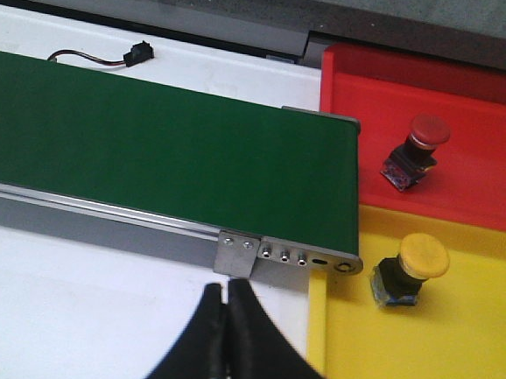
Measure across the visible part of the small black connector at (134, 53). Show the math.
Actual span ≈ 3.8 cm
Endpoints: (124, 58), (151, 47)
Apparent span = √((151 − 124)² + (58 − 47)²) = 29 px
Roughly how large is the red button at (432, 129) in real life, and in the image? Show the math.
Actual span ≈ 3.5 cm
Endpoints: (411, 129), (449, 129)
Apparent span = 449 − 411 = 38 px
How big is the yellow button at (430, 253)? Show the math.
Actual span ≈ 3.7 cm
Endpoints: (400, 259), (447, 251)
Apparent span = √((447 − 400)² + (259 − 251)²) = 48 px
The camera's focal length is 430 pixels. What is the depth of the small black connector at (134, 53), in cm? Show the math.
Distance from the camera = focal length × actual span / apparent span = 430 × 3.8 / 29 = 56.3 cm
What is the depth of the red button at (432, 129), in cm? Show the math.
Distance from the camera = focal length × actual span / apparent span = 430 × 3.5 / 38 = 39.6 cm
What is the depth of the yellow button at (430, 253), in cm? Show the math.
Distance from the camera = focal length × actual span / apparent span = 430 × 3.7 / 48 = 33.1 cm
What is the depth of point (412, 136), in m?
0.415
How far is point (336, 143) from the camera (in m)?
0.399
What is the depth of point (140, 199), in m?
0.343
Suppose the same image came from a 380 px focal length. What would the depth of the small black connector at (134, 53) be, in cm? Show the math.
Distance from the camera = focal length × actual span / apparent span = 380 × 3.8 / 29 = 49.8 cm
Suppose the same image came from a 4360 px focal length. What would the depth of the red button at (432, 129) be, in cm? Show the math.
Distance from the camera = focal length × actual span / apparent span = 4360 × 3.5 / 38 = 401.6 cm
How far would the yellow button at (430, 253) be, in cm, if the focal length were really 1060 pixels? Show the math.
Distance from the camera = focal length × actual span / apparent span = 1060 × 3.7 / 48 = 81.7 cm
